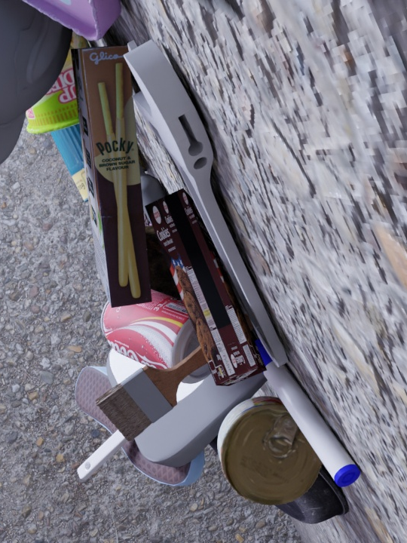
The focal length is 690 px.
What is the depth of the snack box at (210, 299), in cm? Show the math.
Opposite edges: (167, 195), (241, 380)
True size parallel to the image plane ≈ 14.9 cm
Size in pixels = sqrt((241 - 167)^2 + (380 - 195)^2) = 199 px
Distance from the camera = focal length * true size / size in pixels = 690 * 14.9 / 199 = 51.7 cm
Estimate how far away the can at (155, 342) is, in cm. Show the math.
Opposite edges: (151, 290), (187, 383)
True size parallel to the image plane ≈ 8.7 cm
Size in pixels = sqrt((187 - 151)^2 + (383 - 290)^2) = 100 px
Distance from the camera = focal length * true size / size in pixels = 690 * 8.7 / 100 = 60.0 cm
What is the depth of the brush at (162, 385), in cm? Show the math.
Opposite edges: (116, 427), (212, 350)
True size parallel to the image plane ≈ 9.6 cm
Size in pixels = sqrt((212 - 116)^2 + (427 - 350)^2) = 123 px
Distance from the camera = focal length * true size / size in pixels = 690 * 9.6 / 123 = 53.9 cm
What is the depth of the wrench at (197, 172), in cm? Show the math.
Opposite edges: (125, 53), (287, 357)
True size parallel to the image plane ≈ 22.4 cm
Size in pixels = sqrt((287 - 125)^2 + (357 - 53)^2) = 344 px
Distance from the camera = focal length * true size / size in pixels = 690 * 22.4 / 344 = 44.9 cm
